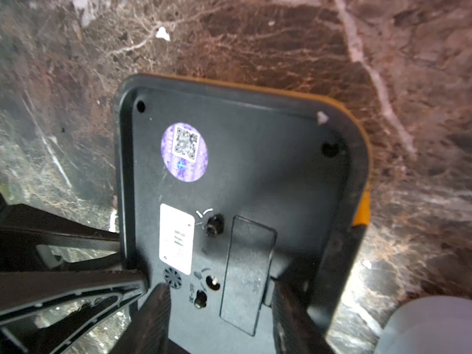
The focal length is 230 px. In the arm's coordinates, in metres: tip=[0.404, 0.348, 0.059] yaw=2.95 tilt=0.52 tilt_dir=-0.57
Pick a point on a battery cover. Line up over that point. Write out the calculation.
Battery cover: pixel (245, 271)
Spot straight below the gripper: (229, 278)
Offset right in the image ≈ 0.007 m
Offset up in the image ≈ 0.005 m
Image right, in the arm's axes = (cos(yaw), sin(yaw)) = (cos(2.95), sin(2.95)) = (-0.982, 0.190)
Image up, in the arm's axes = (-sin(yaw), cos(yaw)) = (-0.190, -0.982)
Move = offset right * image right + offset up * image up = 0.007 * (-0.982, 0.190) + 0.005 * (-0.190, -0.982) = (-0.008, -0.004) m
Goal = tip + move = (0.404, 0.348) + (-0.008, -0.004) = (0.396, 0.344) m
Length of the move = sqrt((-0.008)^2 + (-0.004)^2) = 0.009 m
Already lined up (within 0.02 m)? 0.009 < 0.02, so yes
